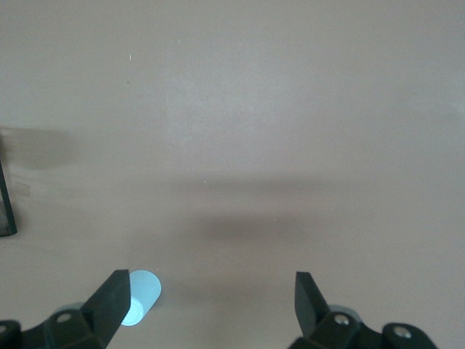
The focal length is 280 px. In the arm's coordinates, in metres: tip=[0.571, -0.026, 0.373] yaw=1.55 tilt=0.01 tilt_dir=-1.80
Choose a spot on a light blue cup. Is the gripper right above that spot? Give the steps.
Light blue cup: pixel (146, 286)
Spot straight below the gripper: (228, 184)
Error right in the picture ≈ -0.158 m
Error up in the picture ≈ -0.190 m
Picture right, in the arm's axes = (cos(yaw), sin(yaw)) = (cos(1.55), sin(1.55)) = (0.021, 1.000)
Picture up, in the arm's axes = (-sin(yaw), cos(yaw)) = (-1.000, 0.021)
Move = error right × picture right + error up × picture up = -0.158 × (0.021, 1.000) + (-0.190) × (-1.000, 0.021) = (0.187, -0.162) m
Target = tip + move = (0.571, -0.026) + (0.187, -0.162) = (0.758, -0.188) m
Distance to move = √(0.187² + (-0.162)²) = 0.247 m
Lined up (within 0.02 m)? 0.247 ≥ 0.02, so no
